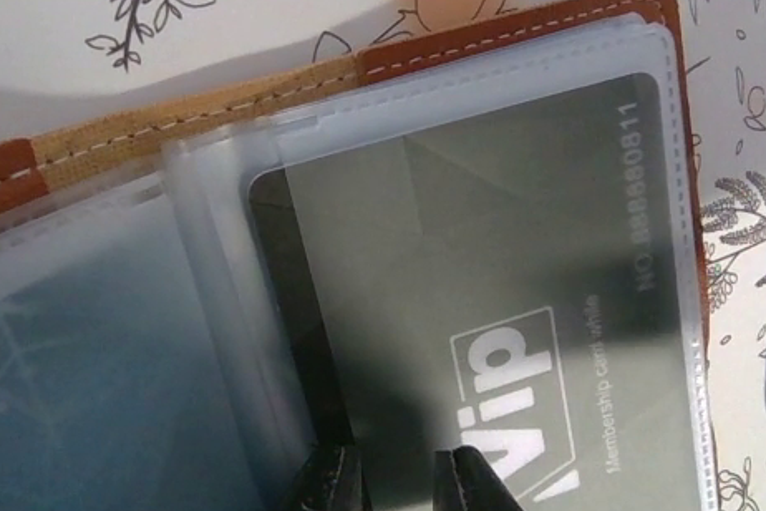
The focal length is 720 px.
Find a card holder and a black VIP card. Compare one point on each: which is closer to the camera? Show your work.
Card holder: at (14, 410), depth ≈ 6.5 cm
Black VIP card: at (468, 239), depth ≈ 9.0 cm
Compare the depths: 6.5 < 9.0
Answer: card holder
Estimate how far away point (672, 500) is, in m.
0.110
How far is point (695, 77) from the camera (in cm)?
12.9
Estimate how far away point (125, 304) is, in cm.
7.5
